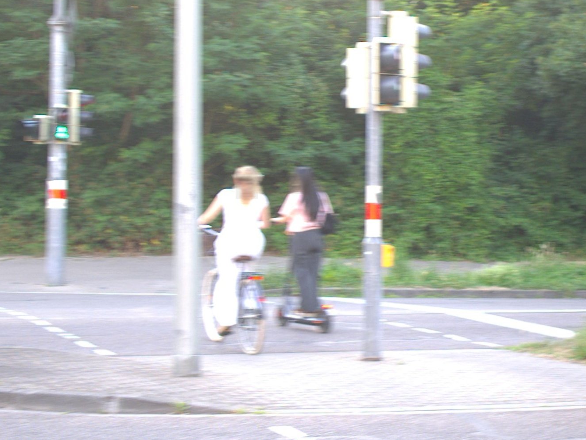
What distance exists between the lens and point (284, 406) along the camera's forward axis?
10.6 metres

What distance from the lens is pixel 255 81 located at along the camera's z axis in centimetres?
2911

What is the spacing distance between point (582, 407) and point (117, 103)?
20.2 metres

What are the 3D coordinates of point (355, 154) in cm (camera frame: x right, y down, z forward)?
(129, -134, 3142)

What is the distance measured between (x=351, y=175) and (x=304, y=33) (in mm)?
4201

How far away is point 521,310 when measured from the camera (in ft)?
66.3

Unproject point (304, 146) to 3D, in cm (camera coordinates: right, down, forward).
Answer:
(24, -153, 3175)

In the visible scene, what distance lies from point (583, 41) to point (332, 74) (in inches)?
234

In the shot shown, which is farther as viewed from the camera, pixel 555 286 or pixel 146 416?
pixel 555 286

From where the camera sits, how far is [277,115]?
31.6 metres

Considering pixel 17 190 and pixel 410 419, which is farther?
pixel 17 190

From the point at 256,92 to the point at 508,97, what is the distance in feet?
18.6

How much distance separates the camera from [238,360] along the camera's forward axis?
1362 cm

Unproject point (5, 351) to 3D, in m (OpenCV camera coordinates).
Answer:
(-2.43, 1.10, 12.89)

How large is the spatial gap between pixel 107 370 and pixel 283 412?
2.28 metres

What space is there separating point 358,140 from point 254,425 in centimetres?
2478

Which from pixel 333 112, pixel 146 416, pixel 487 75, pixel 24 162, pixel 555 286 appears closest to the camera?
pixel 146 416

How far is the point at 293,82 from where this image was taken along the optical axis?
31907 mm

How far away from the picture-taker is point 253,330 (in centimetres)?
1423

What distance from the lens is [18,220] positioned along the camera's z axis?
31739 mm

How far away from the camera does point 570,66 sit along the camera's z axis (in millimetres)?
29323

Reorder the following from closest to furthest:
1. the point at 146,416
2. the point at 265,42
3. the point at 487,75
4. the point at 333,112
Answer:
the point at 146,416
the point at 265,42
the point at 333,112
the point at 487,75

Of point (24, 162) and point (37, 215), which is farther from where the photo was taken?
point (24, 162)
